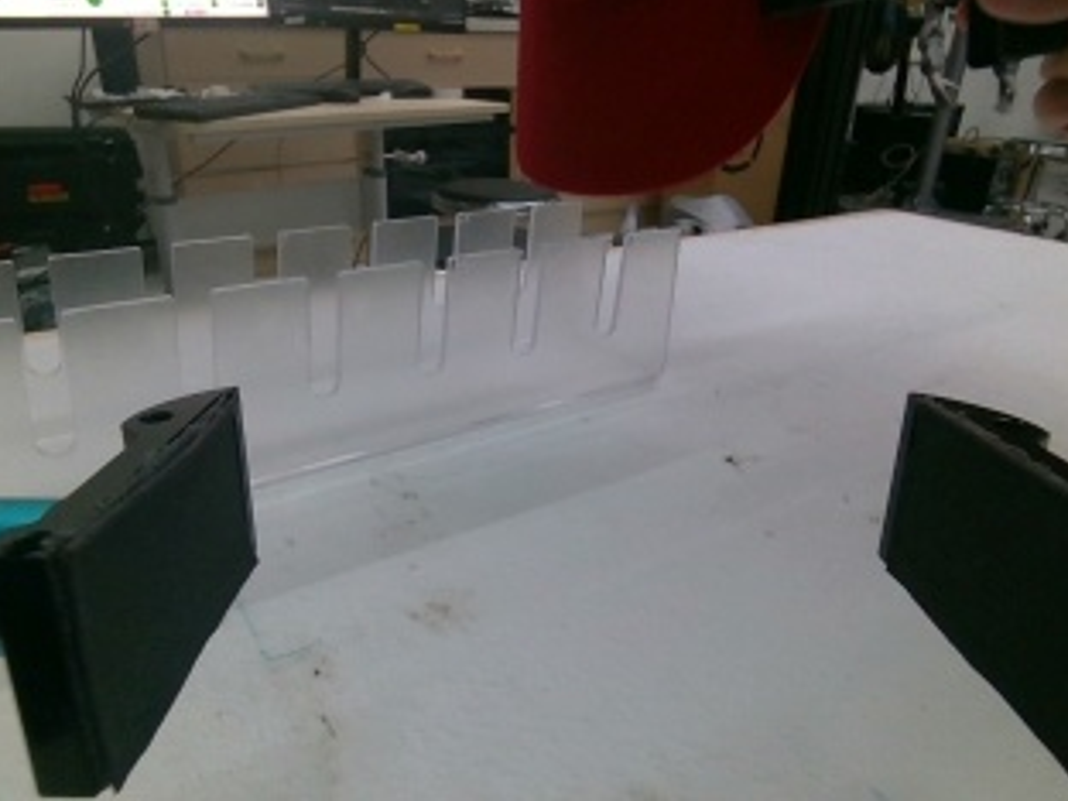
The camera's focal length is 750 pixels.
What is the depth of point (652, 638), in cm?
18.7
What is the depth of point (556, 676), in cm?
17.5
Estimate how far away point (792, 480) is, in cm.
25.6
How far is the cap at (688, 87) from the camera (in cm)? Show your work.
True size ≈ 10.2 cm
Opposite edges: (518, 87), (792, 87)
Size in the image = 792 - 518 = 274 px
Depth = focal length · true size / size in the image = 750 · 10.2 / 274 = 27.9 cm
